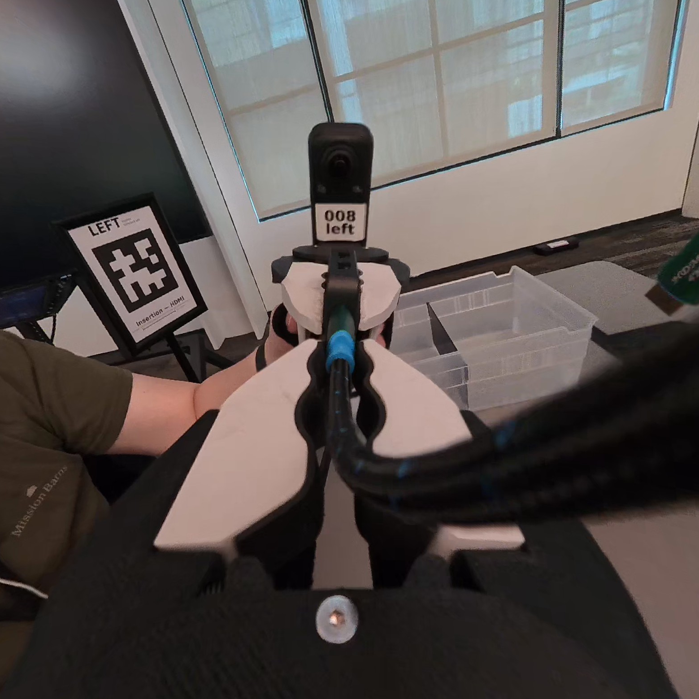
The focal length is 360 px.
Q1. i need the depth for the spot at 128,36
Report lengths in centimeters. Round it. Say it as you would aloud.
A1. one hundred fourteen centimetres

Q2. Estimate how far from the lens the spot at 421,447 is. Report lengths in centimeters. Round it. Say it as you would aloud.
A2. eight centimetres

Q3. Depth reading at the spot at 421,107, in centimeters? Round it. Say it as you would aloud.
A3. two hundred fifty-nine centimetres

